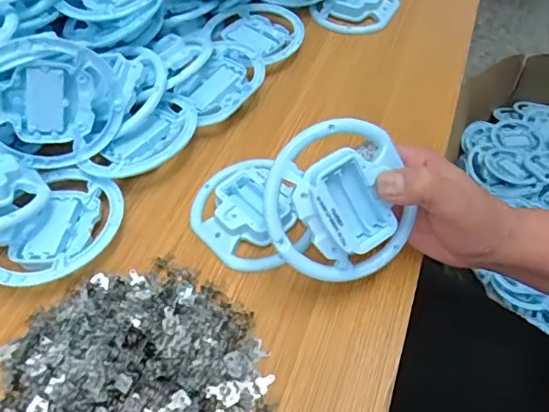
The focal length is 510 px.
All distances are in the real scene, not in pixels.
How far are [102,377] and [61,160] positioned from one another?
189 mm

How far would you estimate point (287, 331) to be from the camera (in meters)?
0.367

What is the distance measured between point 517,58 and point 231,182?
828 millimetres

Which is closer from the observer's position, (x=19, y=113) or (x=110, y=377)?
(x=110, y=377)

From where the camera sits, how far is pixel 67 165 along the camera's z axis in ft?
1.437

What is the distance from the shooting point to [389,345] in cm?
35.4

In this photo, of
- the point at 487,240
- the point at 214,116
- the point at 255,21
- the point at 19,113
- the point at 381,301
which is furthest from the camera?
the point at 255,21

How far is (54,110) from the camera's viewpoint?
419 millimetres

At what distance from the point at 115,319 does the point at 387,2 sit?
43.5cm

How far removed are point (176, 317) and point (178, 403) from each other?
51 millimetres

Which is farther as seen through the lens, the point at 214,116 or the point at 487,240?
the point at 214,116

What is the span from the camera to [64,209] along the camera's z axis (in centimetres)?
43.3

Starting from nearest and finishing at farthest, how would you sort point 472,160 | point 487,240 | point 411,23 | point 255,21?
point 487,240, point 255,21, point 472,160, point 411,23

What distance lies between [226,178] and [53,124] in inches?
5.62

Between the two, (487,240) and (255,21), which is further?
(255,21)

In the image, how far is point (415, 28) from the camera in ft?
4.505

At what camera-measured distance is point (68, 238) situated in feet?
1.336

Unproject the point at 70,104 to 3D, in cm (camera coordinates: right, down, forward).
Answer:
(-16.1, -8.2, 42.2)

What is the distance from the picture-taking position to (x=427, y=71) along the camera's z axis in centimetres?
161.4

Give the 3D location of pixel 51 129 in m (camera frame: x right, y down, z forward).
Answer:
(-0.176, -0.062, 0.427)

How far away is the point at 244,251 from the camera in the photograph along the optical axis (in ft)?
1.342

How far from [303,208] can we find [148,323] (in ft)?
0.405

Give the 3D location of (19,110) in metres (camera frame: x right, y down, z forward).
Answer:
(-0.195, -0.075, 0.414)
